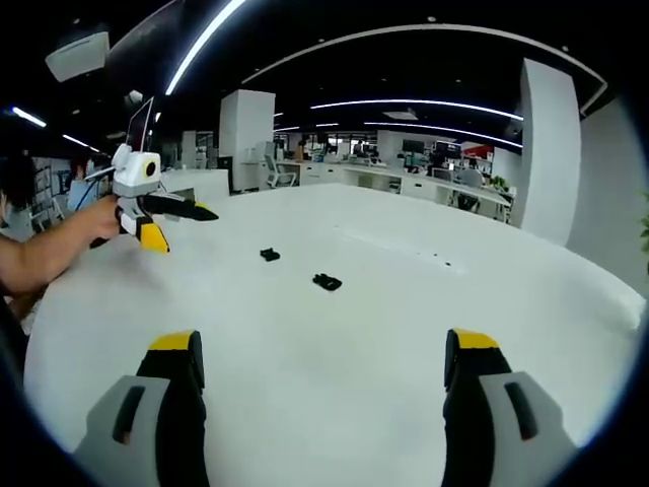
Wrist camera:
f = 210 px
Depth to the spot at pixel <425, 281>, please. That's 0.258 m.
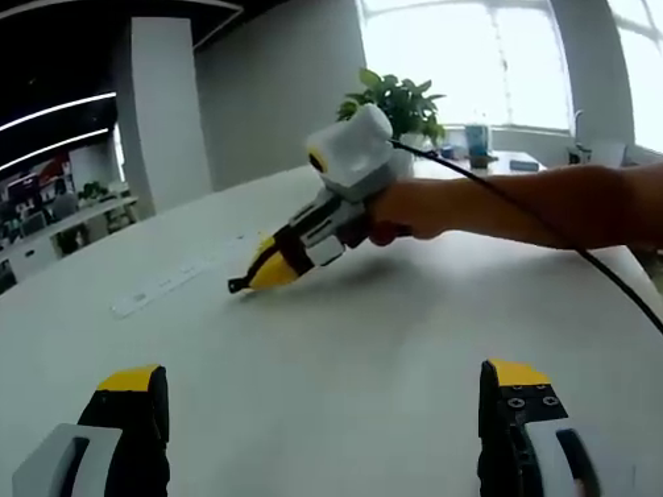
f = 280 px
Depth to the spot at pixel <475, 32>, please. That's 1.495 m.
